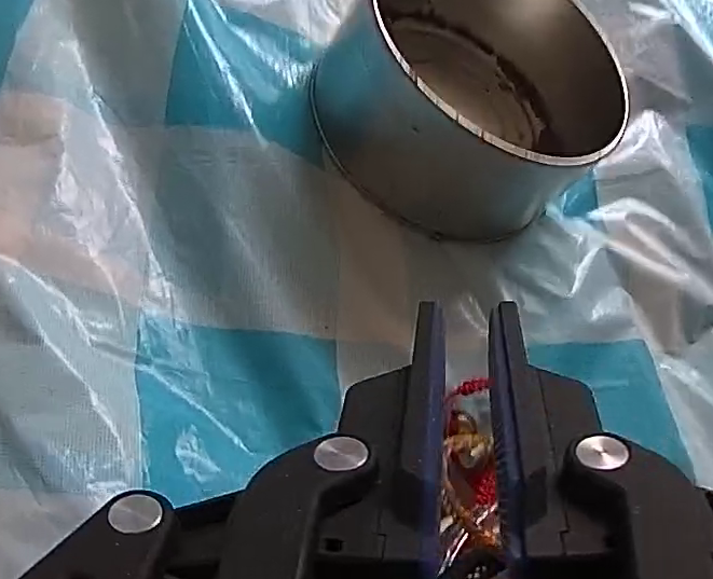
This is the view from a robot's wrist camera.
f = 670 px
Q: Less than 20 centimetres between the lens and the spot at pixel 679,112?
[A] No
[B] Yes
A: [A] No
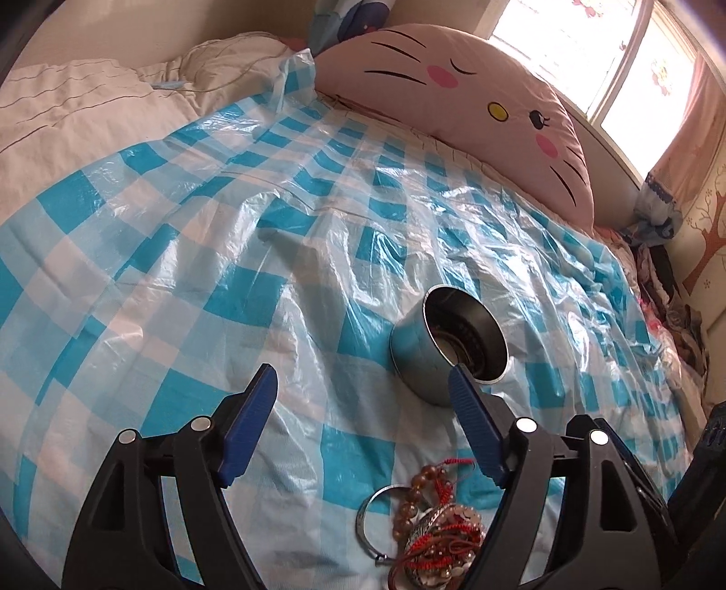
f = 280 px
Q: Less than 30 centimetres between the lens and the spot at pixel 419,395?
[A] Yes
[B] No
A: [A] Yes
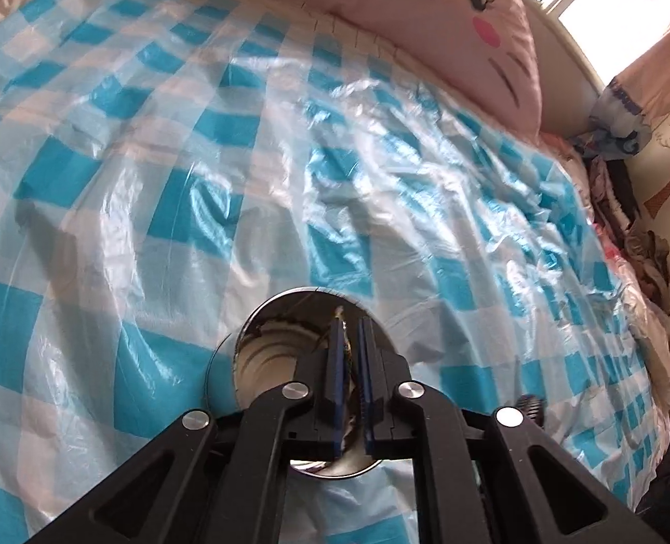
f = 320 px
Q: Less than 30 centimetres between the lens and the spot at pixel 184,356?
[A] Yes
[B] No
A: [A] Yes
